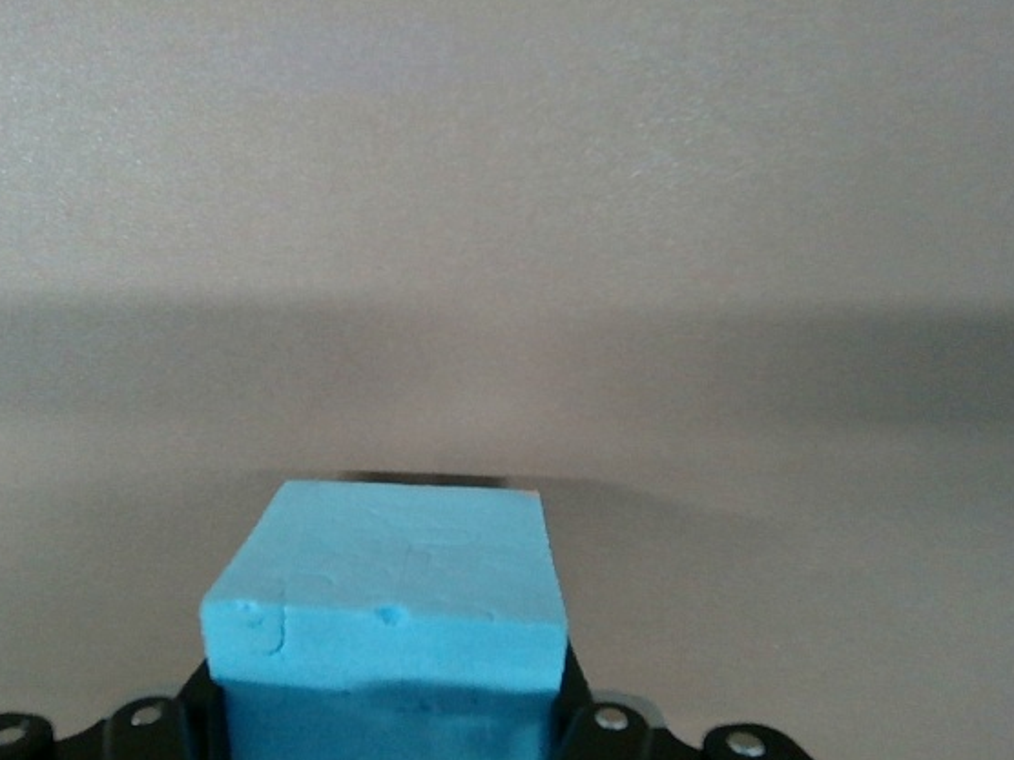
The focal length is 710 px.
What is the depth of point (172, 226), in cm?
17.6
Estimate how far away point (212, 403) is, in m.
0.186
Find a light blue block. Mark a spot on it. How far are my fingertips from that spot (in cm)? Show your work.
Where the fingertips would meet: pixel (399, 670), depth ≈ 16.4 cm
Light blue block: pixel (387, 622), depth ≈ 11.1 cm
Forward = object depth - fingertip depth = 11.1 - 16.4 = -5.3 cm
Right of the fingertips ≈ 0.2 cm
Down from the fingertips ≈ -2.8 cm
Distance = √(forward² + right² + down²) = √((-5.3)² + 0.2² + (-2.8)²) = 6.0 cm
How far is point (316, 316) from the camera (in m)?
0.180
